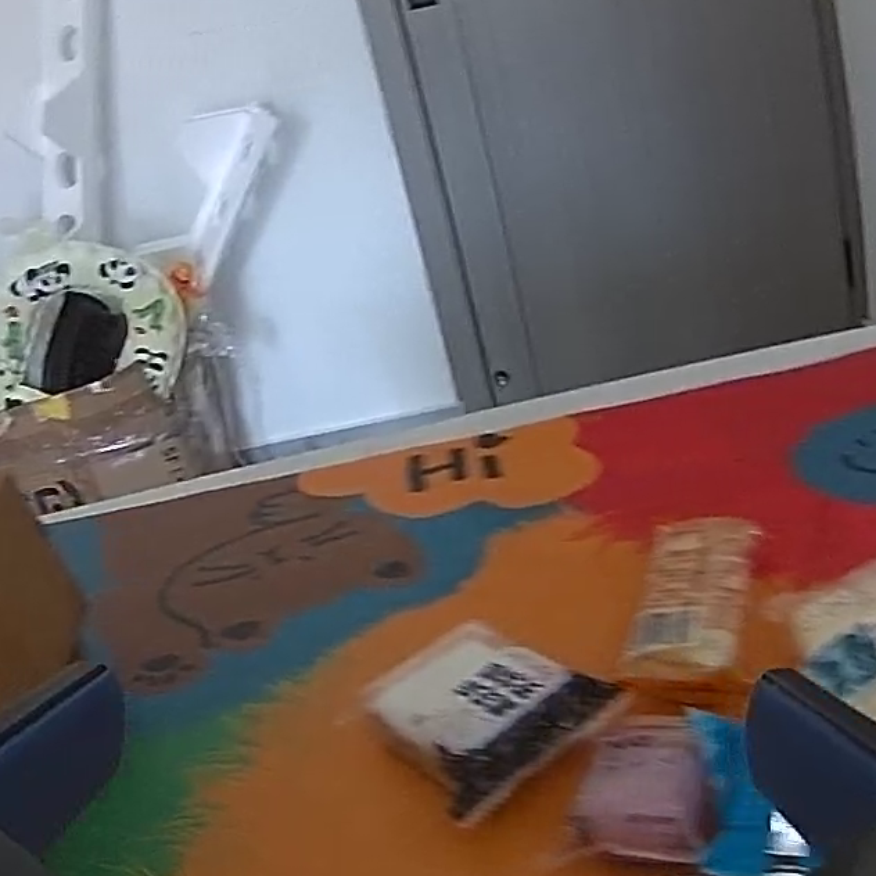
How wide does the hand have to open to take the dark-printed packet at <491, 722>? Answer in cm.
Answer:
5.5 cm or so.
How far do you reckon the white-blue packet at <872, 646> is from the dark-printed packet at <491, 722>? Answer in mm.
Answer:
About 121 mm apart.
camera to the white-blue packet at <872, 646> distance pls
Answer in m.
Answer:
It's 0.295 m away.
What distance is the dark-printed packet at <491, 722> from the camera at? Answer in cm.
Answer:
Roughly 31.2 cm.
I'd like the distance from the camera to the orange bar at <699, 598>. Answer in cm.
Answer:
The depth is 35.3 cm.
